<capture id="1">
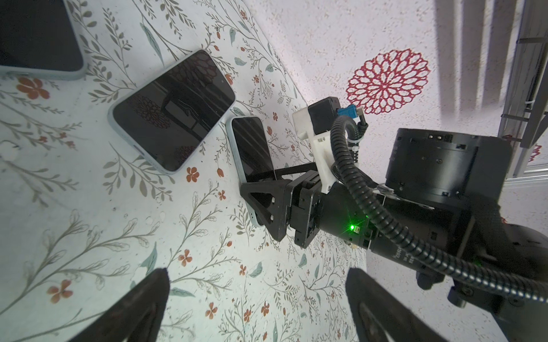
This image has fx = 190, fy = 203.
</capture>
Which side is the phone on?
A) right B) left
B
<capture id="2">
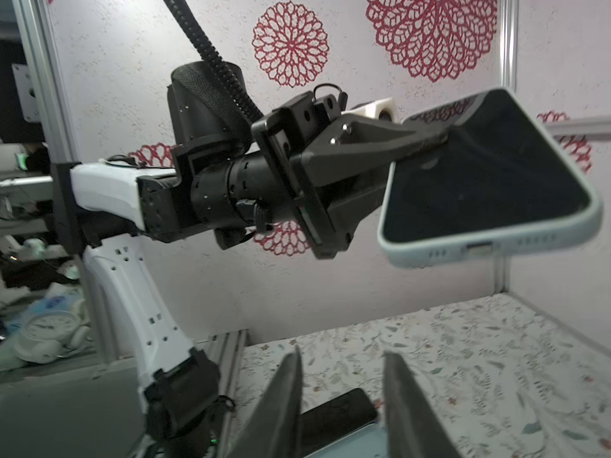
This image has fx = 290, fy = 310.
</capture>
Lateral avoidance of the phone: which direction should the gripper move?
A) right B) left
B
